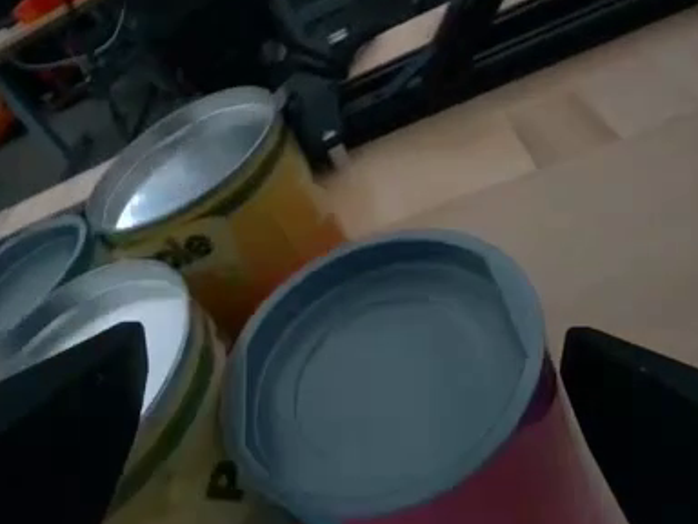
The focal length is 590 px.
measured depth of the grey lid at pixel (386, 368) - 109mm
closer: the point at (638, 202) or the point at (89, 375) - the point at (89, 375)
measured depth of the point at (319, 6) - 2728mm
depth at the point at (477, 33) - 385mm
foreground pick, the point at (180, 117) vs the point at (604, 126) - the point at (180, 117)
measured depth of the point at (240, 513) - 117mm
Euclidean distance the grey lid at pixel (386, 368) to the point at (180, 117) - 128mm
